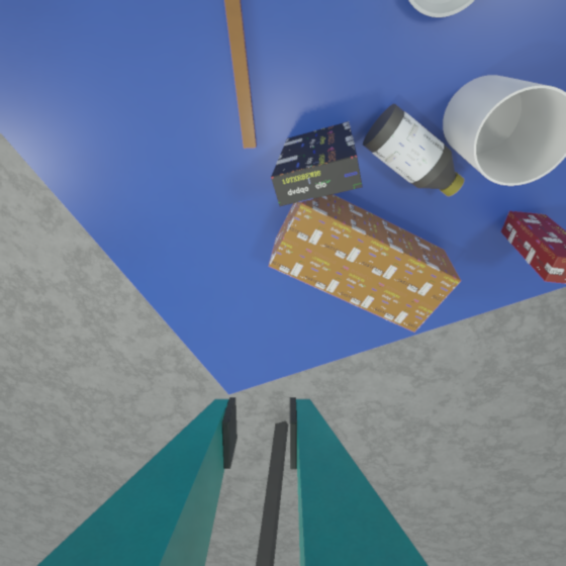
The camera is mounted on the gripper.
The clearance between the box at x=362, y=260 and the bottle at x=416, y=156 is 69 millimeters.
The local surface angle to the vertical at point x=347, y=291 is 90°.
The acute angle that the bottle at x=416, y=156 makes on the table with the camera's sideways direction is 34°.
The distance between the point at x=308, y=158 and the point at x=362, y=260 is 173 millimeters.
